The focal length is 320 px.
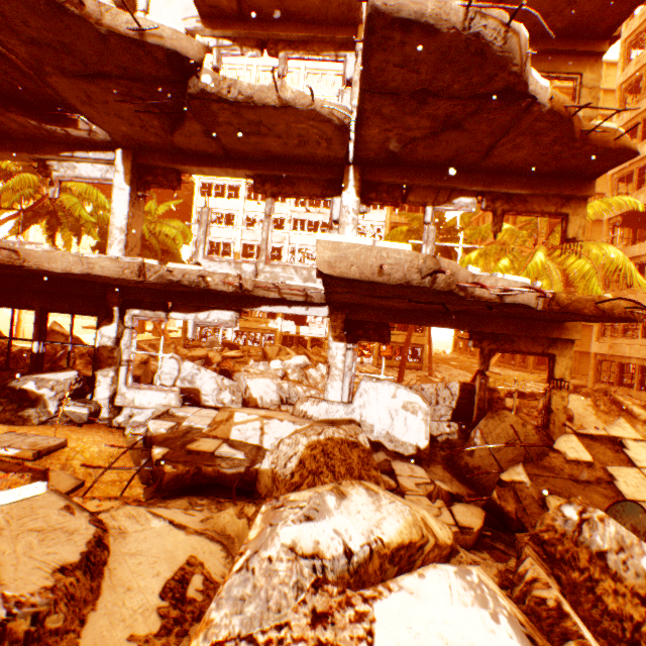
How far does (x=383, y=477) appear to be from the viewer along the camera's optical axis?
482 centimetres

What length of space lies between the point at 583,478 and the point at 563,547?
290 centimetres

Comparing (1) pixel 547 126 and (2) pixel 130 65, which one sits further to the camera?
(1) pixel 547 126

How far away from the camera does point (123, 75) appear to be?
4801mm

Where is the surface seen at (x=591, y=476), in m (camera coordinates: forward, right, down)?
(4.54, 3.78, 2.16)

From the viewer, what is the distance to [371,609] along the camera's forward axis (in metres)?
1.58

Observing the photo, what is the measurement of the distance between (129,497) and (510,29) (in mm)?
7043

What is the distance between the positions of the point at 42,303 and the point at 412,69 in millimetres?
8640

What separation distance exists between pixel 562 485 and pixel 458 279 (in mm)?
3330

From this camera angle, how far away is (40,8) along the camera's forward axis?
3834 millimetres

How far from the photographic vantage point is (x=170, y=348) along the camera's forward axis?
14047 mm

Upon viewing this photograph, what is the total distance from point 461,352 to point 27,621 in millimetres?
61629

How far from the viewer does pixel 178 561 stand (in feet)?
8.82

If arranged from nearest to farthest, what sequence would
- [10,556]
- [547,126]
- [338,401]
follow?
1. [10,556]
2. [547,126]
3. [338,401]

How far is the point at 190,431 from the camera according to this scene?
19.9ft

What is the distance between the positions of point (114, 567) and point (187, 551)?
575 mm

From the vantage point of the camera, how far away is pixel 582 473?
457cm

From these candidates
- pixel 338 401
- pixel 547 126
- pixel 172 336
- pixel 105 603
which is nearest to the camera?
pixel 105 603

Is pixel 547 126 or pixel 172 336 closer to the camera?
pixel 547 126

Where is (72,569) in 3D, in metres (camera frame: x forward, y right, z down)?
(2.17, -1.69, 1.66)

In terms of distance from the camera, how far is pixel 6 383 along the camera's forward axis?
6566mm

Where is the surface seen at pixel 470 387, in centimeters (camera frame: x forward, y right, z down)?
(767, 351, 152)

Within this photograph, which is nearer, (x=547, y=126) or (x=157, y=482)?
(x=157, y=482)
